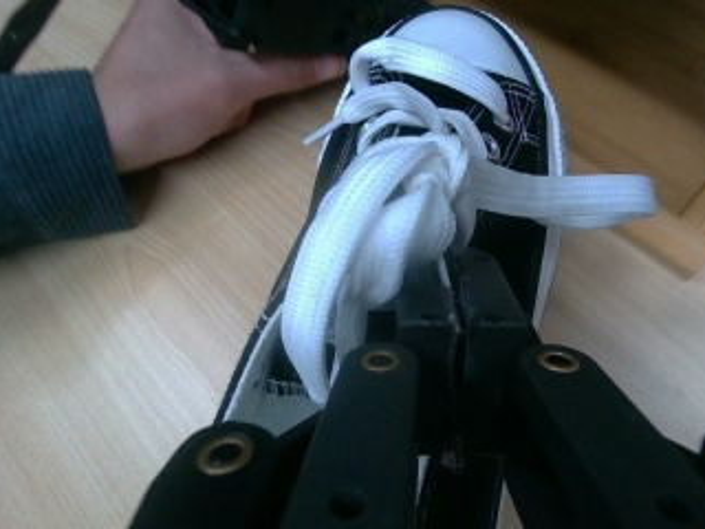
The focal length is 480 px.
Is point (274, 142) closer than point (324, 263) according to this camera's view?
No

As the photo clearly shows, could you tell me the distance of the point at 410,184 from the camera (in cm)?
9.9

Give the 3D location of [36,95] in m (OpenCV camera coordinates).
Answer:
(-0.145, -0.078, 0.232)

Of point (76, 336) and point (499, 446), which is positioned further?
point (76, 336)

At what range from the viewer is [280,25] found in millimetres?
221

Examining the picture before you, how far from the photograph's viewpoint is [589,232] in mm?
231

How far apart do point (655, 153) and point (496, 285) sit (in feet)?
0.67

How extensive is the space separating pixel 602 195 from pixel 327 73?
0.18m

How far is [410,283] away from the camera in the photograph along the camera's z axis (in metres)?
0.10

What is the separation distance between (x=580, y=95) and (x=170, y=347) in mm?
259

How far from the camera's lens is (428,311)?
0.08 m

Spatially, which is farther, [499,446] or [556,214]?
[556,214]

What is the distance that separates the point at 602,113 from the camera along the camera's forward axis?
9.86 inches

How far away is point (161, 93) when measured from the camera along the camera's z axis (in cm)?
23.9

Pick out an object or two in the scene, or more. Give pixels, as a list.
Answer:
- sneaker (452, 29)

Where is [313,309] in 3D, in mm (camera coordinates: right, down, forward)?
(-7, 9, 92)

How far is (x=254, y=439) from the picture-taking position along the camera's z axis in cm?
6.2

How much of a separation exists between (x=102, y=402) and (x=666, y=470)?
0.26 metres
